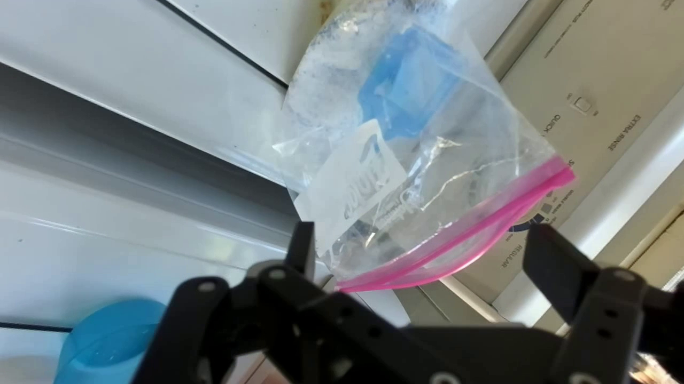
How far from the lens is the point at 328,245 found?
281 millimetres

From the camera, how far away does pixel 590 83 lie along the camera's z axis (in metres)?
0.423

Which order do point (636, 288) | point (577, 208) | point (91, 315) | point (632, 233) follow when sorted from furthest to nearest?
point (632, 233), point (577, 208), point (91, 315), point (636, 288)

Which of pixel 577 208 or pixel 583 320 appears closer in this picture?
pixel 583 320

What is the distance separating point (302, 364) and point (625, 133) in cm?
45.5

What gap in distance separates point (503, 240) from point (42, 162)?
44.2cm

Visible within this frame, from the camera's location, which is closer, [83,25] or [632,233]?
[83,25]

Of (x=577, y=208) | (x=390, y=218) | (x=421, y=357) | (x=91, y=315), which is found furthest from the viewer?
(x=577, y=208)

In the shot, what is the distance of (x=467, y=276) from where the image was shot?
0.459 meters

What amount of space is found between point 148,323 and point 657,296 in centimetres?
36.3

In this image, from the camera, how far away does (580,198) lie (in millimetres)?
430

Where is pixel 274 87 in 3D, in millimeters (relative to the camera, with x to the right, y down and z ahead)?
(-61, -92, 339)

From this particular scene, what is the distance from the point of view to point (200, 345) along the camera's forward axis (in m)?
0.086

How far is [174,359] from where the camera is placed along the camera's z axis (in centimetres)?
8.2

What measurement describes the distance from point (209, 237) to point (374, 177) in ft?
0.704

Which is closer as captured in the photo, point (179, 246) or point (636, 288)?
point (636, 288)

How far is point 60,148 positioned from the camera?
31.6 cm

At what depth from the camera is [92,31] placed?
252 millimetres

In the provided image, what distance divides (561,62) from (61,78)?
0.466m

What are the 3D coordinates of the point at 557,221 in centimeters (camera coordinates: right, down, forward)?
(23.6, 3.1, 43.6)

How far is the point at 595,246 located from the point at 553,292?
35.8 cm

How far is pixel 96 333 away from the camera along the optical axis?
1.111 feet

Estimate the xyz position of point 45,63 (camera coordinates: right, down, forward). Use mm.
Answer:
(-188, -82, 247)
